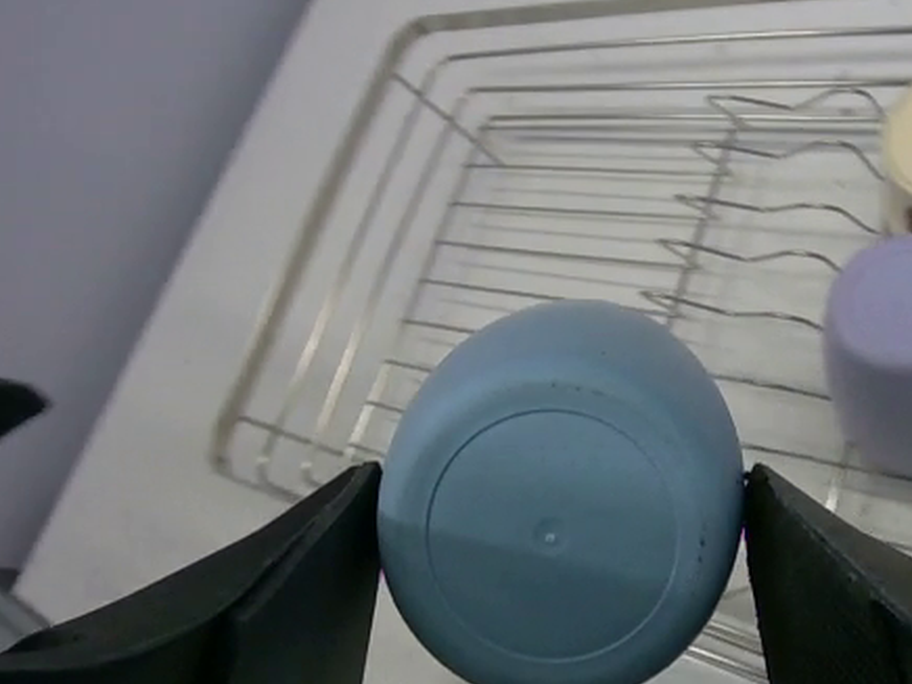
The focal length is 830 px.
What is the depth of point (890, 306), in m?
0.283
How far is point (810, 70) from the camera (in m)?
0.498
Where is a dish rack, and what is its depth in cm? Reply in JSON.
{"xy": [666, 155], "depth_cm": 52.5}
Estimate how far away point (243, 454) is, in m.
0.611
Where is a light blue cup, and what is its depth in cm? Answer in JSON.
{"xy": [563, 480], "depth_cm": 11.9}
